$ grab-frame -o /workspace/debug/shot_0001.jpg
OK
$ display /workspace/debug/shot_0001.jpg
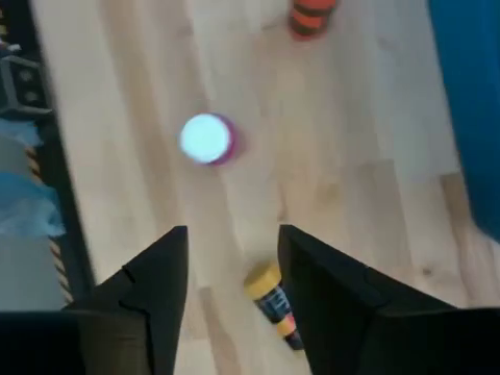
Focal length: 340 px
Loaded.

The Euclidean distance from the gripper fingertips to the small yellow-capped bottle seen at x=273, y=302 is 16.9 centimetres.
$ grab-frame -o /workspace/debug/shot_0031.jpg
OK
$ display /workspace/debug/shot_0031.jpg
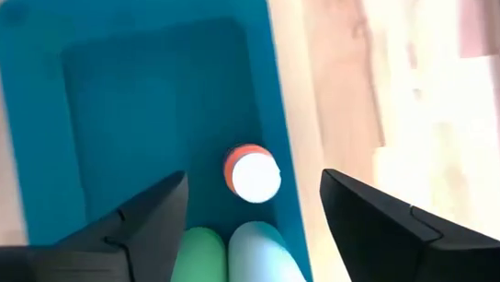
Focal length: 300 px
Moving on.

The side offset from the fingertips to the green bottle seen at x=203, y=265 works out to 3.0 centimetres to the left.
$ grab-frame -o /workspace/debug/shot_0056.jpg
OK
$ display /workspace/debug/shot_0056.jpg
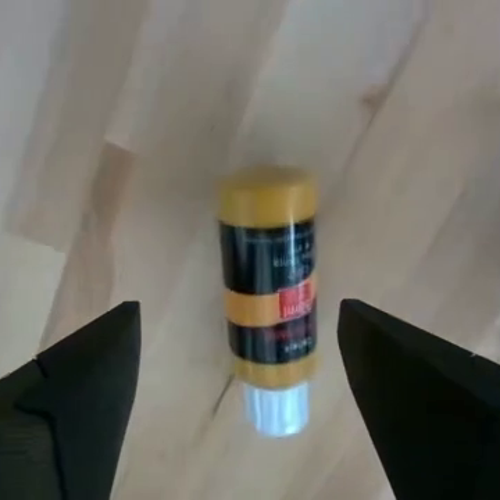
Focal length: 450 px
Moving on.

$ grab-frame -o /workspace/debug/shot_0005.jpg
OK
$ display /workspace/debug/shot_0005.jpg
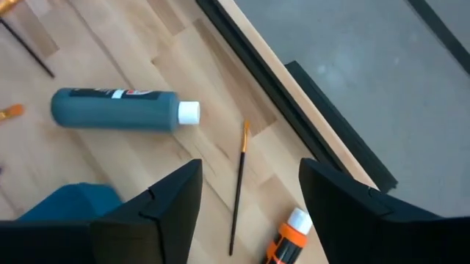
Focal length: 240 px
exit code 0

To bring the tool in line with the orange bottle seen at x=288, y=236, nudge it right.
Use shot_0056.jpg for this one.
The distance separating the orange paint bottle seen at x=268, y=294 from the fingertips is 4.3 centimetres.
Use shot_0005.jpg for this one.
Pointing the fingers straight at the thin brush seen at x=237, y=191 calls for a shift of 0.6 centimetres to the left and 12.6 centimetres down.
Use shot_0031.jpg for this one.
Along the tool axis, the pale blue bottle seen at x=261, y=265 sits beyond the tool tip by 4.0 centimetres.
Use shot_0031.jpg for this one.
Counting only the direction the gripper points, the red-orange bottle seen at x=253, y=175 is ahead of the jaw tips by 4.8 centimetres.
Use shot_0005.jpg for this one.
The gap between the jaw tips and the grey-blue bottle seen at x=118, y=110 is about 21.8 centimetres.
